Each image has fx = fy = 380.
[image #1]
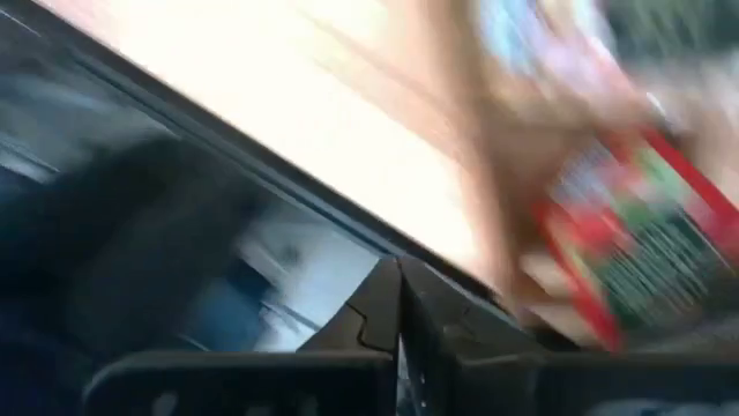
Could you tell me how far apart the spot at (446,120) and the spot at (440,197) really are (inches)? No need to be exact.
2in.
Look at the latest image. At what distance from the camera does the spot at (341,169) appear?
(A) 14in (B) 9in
B
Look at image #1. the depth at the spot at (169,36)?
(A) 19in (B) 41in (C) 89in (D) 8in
D
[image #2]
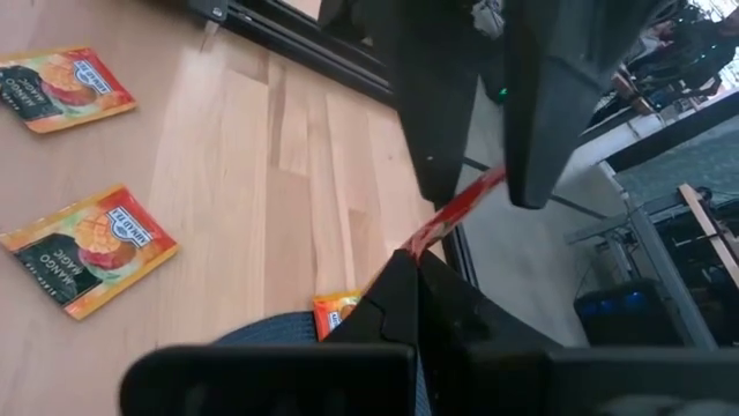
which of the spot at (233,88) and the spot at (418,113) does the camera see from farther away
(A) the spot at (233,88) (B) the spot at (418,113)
A
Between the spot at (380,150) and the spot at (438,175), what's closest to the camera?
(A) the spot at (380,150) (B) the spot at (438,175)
B
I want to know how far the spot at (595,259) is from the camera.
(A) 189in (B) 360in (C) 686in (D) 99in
D
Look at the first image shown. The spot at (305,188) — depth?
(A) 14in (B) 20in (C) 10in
C
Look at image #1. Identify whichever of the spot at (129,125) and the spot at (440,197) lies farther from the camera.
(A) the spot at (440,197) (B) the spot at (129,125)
B
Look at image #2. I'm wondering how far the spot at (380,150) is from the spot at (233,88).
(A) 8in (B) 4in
A
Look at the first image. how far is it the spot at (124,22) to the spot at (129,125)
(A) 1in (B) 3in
B
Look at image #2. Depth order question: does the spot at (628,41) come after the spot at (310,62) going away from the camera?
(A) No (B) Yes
A
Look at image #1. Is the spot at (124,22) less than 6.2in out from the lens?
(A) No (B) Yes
A
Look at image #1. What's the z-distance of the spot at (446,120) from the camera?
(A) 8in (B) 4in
A
